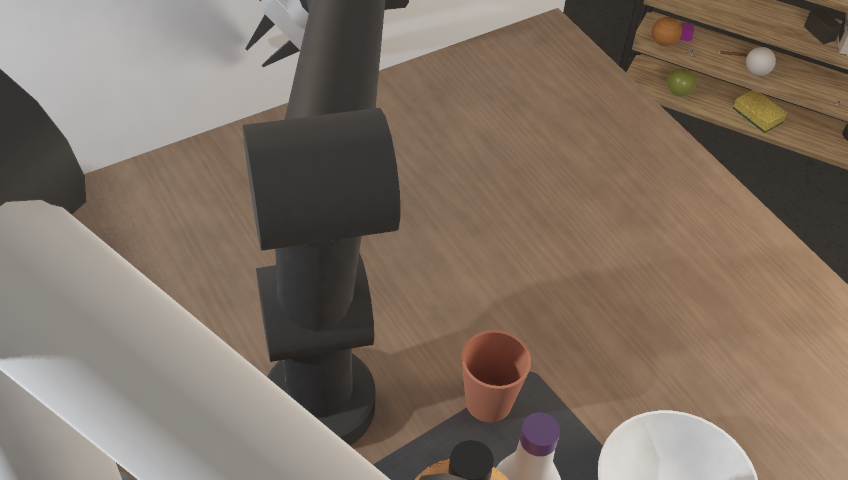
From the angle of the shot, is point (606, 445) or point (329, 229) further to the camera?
point (606, 445)

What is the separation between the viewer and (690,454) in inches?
42.22

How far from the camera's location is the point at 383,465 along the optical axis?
3.479ft

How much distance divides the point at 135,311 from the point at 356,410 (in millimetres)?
581

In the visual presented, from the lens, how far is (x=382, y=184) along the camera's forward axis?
27.32 inches

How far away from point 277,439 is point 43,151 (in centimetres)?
17.7

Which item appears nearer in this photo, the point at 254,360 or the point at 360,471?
the point at 360,471

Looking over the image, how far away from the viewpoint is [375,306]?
118.8cm

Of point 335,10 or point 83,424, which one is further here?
point 335,10

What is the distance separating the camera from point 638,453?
107.0cm

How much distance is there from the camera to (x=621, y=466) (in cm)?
105.8

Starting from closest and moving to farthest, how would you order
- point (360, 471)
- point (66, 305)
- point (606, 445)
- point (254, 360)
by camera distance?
point (66, 305) < point (360, 471) < point (606, 445) < point (254, 360)

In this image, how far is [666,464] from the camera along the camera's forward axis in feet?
3.512

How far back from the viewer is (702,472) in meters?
1.064

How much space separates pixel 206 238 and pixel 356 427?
1.075 ft

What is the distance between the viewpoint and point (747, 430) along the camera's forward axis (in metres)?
1.106

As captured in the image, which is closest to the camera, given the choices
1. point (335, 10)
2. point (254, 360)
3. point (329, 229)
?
point (329, 229)

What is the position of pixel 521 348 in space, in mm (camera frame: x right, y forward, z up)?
(99, 1066, -110)

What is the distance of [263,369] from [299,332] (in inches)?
8.70

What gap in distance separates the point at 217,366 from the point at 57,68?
77.2 centimetres

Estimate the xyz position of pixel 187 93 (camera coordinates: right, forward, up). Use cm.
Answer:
(-29.1, 129.7, 18.0)

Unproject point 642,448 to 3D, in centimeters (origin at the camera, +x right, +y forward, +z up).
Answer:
(22.2, 107.2, -21.2)

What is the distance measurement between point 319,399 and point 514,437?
21.0 cm
